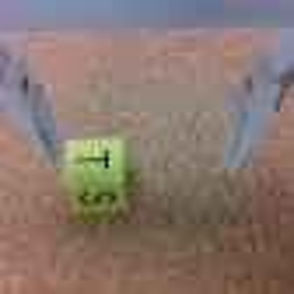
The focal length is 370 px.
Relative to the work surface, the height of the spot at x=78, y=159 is 3.4 centimetres.
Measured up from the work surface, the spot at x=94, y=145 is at 3.4 centimetres.
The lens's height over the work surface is 20.6 centimetres.
